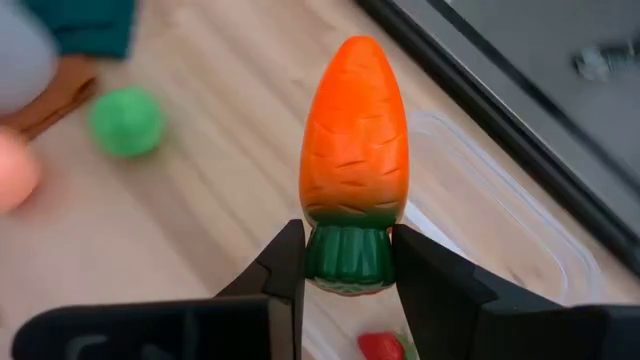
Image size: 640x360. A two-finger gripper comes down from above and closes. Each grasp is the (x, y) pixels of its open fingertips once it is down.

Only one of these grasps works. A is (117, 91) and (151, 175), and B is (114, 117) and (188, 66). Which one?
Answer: A

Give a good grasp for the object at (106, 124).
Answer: [[94, 160], [172, 103]]

